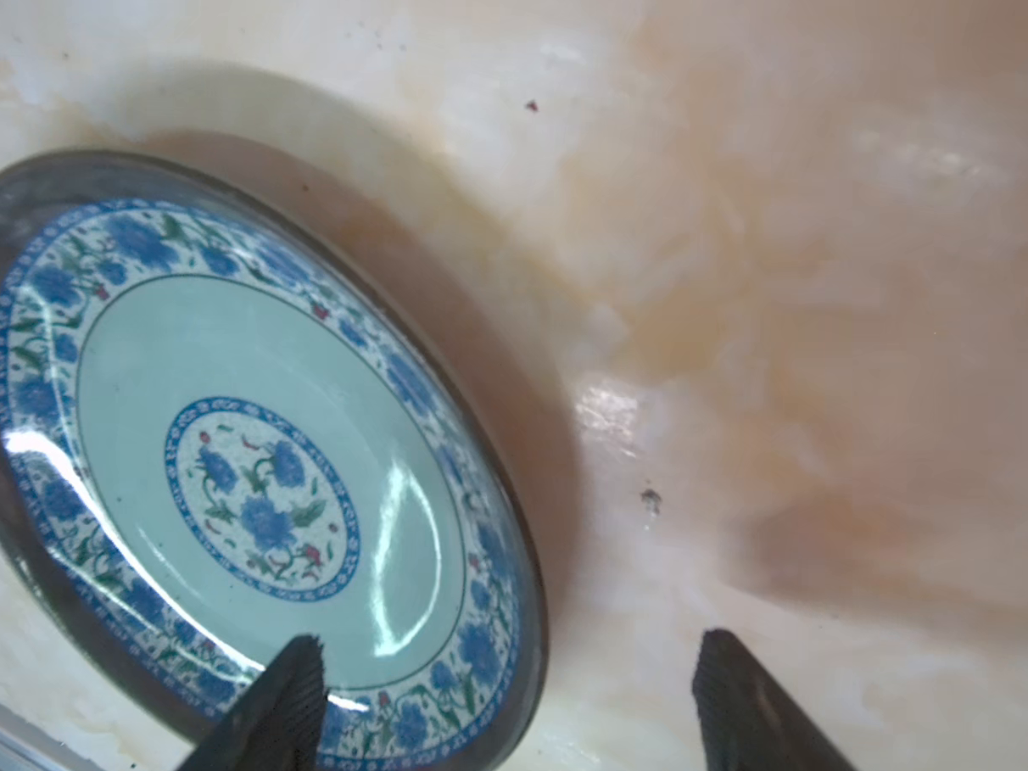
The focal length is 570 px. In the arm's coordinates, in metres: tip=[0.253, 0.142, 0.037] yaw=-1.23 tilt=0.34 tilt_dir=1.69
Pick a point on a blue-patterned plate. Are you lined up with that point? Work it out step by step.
Blue-patterned plate: pixel (225, 455)
Where the gripper would land: (528, 593)
Offset right in the picture ≈ -0.075 m
Offset up in the picture ≈ 0.009 m
Picture right, in the arm's axes = (cos(yaw), sin(yaw)) = (cos(-1.23), sin(-1.23)) = (0.334, -0.942)
Picture up, in the arm's axes = (-sin(yaw), cos(yaw)) = (0.942, 0.334)
Move = offset right × picture right + offset up × picture up = -0.075 × (0.334, -0.942) + 0.009 × (0.942, 0.334) = (-0.017, 0.074) m
New position = tip + move = (0.253, 0.142) + (-0.017, 0.074) = (0.236, 0.216) m
Distance to move = √((-0.017)² + 0.074²) = 0.076 m
Lined up (within 0.02 m)? 0.076 ≥ 0.02, so no
